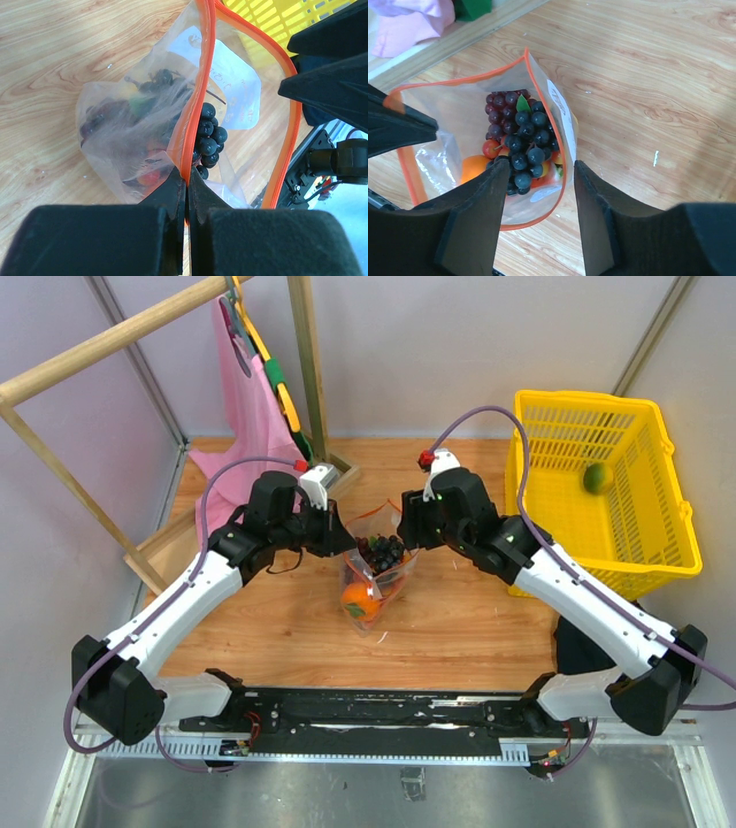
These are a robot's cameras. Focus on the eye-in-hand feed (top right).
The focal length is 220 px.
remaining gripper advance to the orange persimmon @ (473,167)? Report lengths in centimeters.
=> 7.3
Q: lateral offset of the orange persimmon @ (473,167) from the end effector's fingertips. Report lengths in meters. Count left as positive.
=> +0.092
